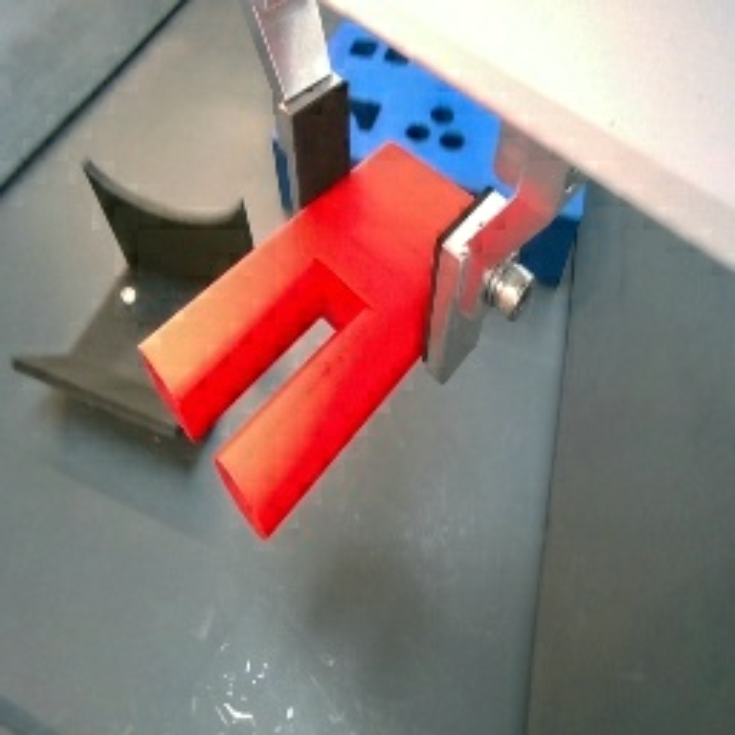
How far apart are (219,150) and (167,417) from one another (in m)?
0.246

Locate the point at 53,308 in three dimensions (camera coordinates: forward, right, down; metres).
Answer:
(0.342, -0.235, -0.034)

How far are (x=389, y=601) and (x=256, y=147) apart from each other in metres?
0.332

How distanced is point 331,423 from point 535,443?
0.661 feet

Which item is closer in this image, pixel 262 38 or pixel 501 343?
pixel 262 38

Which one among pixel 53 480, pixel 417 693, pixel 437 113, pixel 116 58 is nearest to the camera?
pixel 417 693

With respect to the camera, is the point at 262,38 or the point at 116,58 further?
the point at 116,58

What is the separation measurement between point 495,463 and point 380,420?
73 mm

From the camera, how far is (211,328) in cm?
12.0

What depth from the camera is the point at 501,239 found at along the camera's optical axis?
104mm

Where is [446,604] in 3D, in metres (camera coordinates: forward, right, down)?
(0.235, 0.046, 0.094)

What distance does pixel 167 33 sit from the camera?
53.5 centimetres

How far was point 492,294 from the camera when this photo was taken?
0.108m

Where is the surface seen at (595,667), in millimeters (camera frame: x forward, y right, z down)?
(190, 102, 97)

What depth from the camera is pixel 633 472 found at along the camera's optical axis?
21.8 cm

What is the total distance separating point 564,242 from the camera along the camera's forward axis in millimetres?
304

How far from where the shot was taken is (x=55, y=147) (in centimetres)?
43.9

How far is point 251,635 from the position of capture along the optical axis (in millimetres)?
232

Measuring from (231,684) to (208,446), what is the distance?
106 mm

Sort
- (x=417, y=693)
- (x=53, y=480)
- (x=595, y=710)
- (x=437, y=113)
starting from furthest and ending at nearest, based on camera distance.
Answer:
(x=437, y=113)
(x=53, y=480)
(x=417, y=693)
(x=595, y=710)

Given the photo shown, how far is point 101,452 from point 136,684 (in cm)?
11.3

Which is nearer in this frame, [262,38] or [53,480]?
[262,38]

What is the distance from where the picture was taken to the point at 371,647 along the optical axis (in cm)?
22.7
